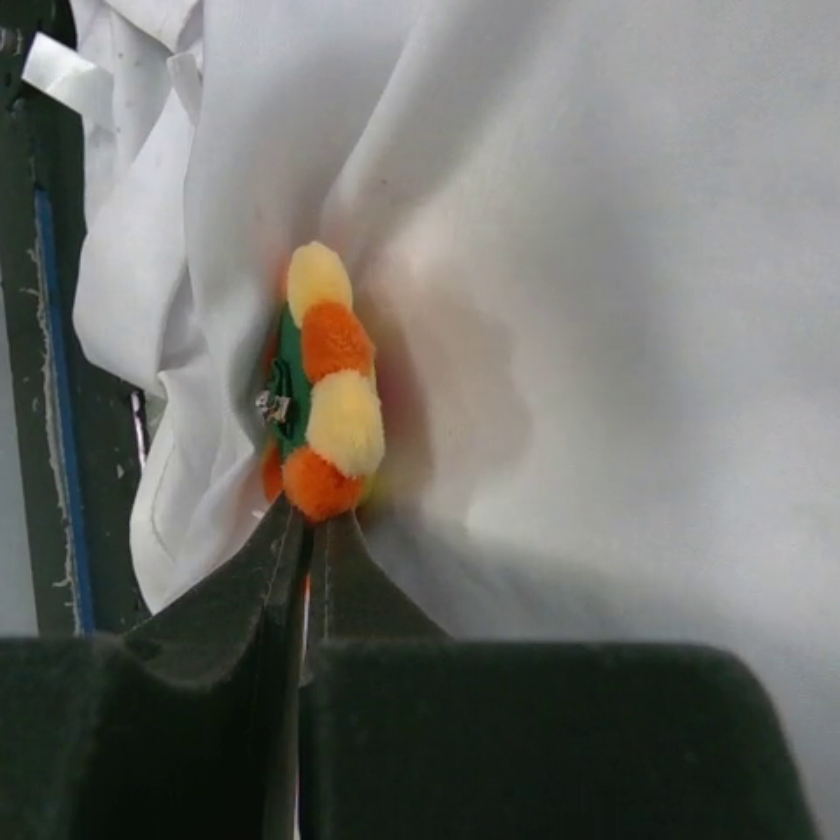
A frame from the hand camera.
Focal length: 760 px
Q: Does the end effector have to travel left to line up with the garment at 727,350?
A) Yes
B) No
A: B
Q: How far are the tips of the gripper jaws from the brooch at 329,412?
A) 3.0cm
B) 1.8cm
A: A
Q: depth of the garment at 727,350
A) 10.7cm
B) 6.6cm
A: A
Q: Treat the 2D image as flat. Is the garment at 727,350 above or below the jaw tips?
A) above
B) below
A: A
